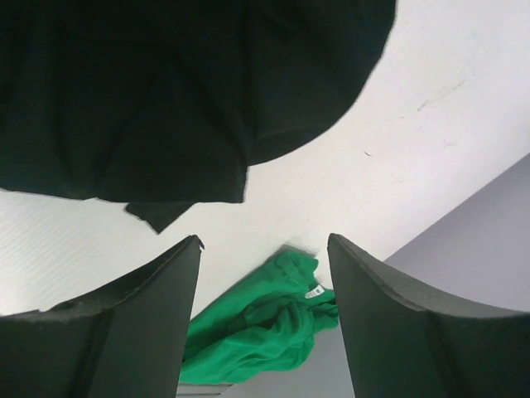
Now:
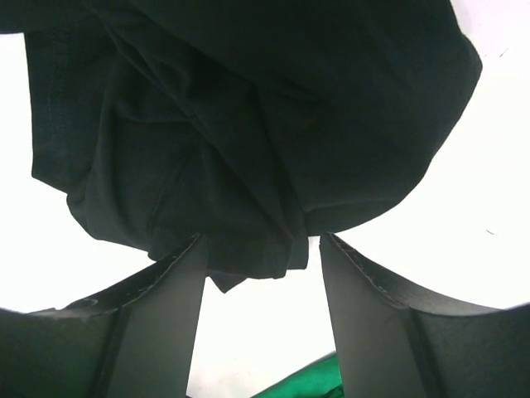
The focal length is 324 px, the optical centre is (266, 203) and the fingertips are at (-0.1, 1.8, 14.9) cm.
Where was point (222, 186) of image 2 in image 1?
[194, 115]
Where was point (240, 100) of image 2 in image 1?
[234, 23]
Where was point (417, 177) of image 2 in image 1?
[347, 105]
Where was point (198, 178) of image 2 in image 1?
[167, 108]
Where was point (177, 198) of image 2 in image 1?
[138, 131]
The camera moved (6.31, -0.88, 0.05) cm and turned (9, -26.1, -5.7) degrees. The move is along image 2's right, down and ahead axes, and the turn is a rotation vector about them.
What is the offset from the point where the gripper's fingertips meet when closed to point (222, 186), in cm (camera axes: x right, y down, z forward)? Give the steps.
Same point in image 1: (194, 115)
Lens distortion: small
Without the rotation = (194, 115) rotated by (-9, 26.1, 5.7) degrees = (351, 169)
Disparity in x = 351 - 222 = 129 px
Pixels from centre = 351 - 266 = 85 px
Depth = (focal length × move right - pixels from centre × move ahead) / disparity = (324 × 6.31 - 85 × 0.05) / 129 = (2044.44 - 4.25) / 129 = 2040.19 / 129 = 15.8 cm
Right of the camera = (x - centre x) × depth / focal length = (222 - 266) × 15.8 / 324 = -2.1 cm
Down from the camera = (y - centre y) × depth / focal length = (186 - 203) × 15.8 / 324 = -0.8 cm
From the fingertips = (right, down, depth) - fingertips = (-2.1, -0.8, 15.8) - (-0.1, 1.8, 14.9) = (-2.0, -2.6, 0.9) cm
Would the fingertips close on that exact spot? no
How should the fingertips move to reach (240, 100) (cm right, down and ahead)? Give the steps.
Same point in image 1: (234, 23)
Lens distortion: small
Without the rotation = (234, 23) rotated by (-9, 26.1, 5.7) degrees = (400, 80)
Disparity in x = 400 - 240 = 160 px
Pixels from centre = 400 - 266 = 134 px
Depth = (focal length × move right - pixels from centre × move ahead) / disparity = (324 × 6.31 - 134 × 0.05) / 160 = (2044.44 - 6.7) / 160 = 2037.74 / 160 = 12.7 cm
Right of the camera = (x - centre x) × depth / focal length = (240 - 266) × 12.7 / 324 = -1.0 cm
Down from the camera = (y - centre y) × depth / focal length = (100 - 203) × 12.7 / 324 = -4.0 cm
From the fingertips = (right, down, depth) - fingertips = (-1.0, -4.0, 12.7) - (-0.1, 1.8, 14.9) = (-0.9, -5.8, -2.2) cm
Would the fingertips close on that exact spot? no
